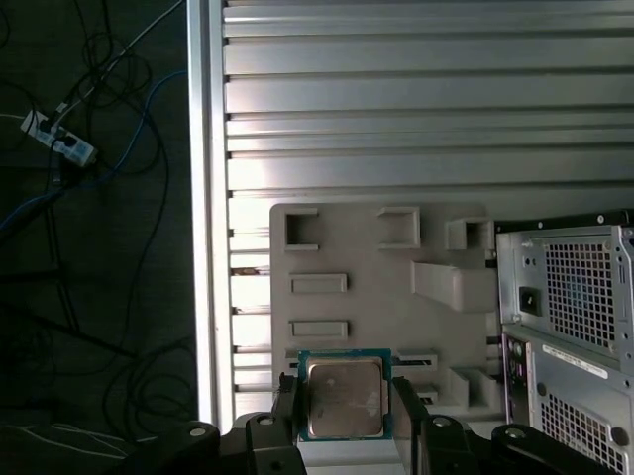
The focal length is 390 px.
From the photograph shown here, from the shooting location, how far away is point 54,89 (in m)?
1.232

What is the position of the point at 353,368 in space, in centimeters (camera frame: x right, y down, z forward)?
(1.4, 4.9, 15.3)

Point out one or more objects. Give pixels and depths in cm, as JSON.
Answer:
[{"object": "grey fixture tray", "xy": [376, 261], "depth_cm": 39.4}, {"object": "cpu", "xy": [342, 408], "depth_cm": 15.3}, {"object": "slatted table", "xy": [396, 99], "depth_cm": 40.3}, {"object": "open computer case", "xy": [580, 298], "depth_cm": 29.7}]

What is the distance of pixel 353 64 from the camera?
0.403 metres

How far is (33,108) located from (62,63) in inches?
6.69

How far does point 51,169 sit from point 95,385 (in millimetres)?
689

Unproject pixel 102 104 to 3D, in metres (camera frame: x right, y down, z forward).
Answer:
(-0.683, -0.442, 1.237)

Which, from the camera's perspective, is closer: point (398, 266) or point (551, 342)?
point (551, 342)

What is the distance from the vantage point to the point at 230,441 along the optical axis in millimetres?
106

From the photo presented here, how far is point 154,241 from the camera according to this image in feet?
4.056

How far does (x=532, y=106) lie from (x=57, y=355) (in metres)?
1.421

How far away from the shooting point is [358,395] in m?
0.153

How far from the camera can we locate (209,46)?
40.4 centimetres

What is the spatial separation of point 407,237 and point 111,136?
118.3 cm

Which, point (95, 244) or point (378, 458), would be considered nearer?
point (378, 458)

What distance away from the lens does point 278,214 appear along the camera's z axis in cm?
39.5

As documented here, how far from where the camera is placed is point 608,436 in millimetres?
256

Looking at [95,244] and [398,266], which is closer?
[398,266]
